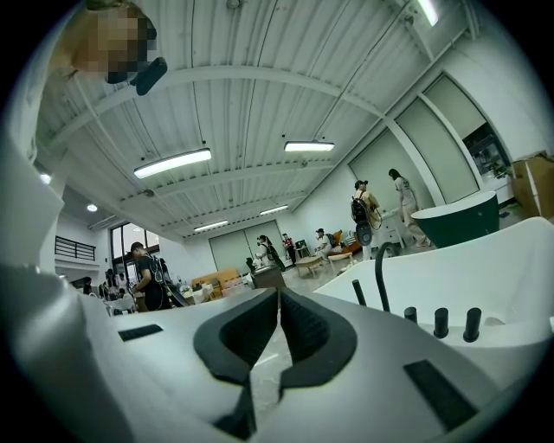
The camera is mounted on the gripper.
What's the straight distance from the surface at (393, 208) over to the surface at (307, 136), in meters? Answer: approx 2.724 m
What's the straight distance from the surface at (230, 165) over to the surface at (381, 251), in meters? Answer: approx 2.845 m
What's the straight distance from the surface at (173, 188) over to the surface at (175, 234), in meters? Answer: approx 3.096 m
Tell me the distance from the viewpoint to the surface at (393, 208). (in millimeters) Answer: I'd estimate 2669 mm.
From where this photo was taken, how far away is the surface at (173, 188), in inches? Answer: I'd say 86.0 in.
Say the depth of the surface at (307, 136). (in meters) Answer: Roughly 2.477 m.
